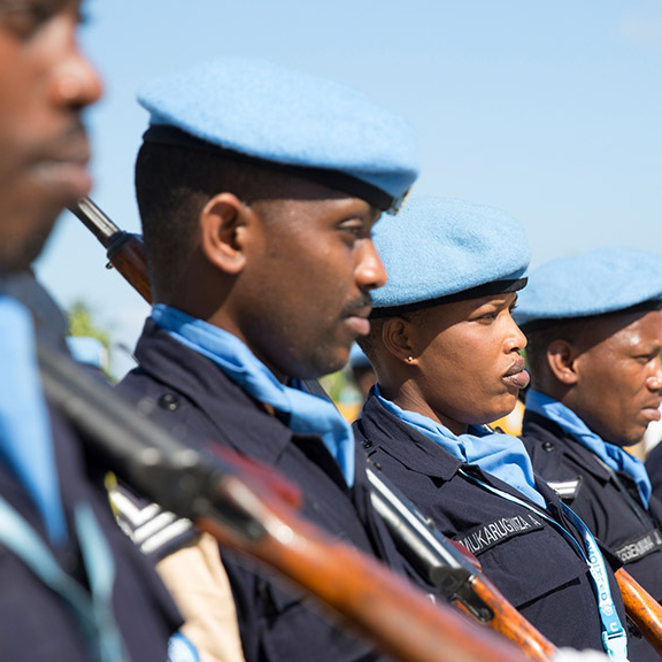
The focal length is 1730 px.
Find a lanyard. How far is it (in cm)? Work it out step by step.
Position in the image: (591, 559)
Edge pixels: (461, 469), (625, 657)
Size in the image = √((625 - 461)² + (657 - 469)²) = 249 px
True size ≈ 28.8 cm
Depth = focal length × true size / size in the image = 1730 × 28.8 / 249 = 200.1 cm
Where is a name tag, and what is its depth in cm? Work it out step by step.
Position in the image: (500, 531)
Edge pixels: (463, 545), (539, 518)
Size in the image = √((539 - 463)² + (545 - 518)²) = 81 px
True size ≈ 8.9 cm
Depth = focal length × true size / size in the image = 1730 × 8.9 / 81 = 190.1 cm
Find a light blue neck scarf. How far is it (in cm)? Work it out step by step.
Position in the image: (264, 384)
Edge pixels: (159, 303), (352, 451)
Size in the image = √((352 - 159)² + (451 - 303)²) = 243 px
True size ≈ 21.7 cm
Depth = focal length × true size / size in the image = 1730 × 21.7 / 243 = 154.5 cm
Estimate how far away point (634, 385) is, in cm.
238.4
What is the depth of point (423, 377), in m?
2.037
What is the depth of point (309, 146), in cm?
153.4
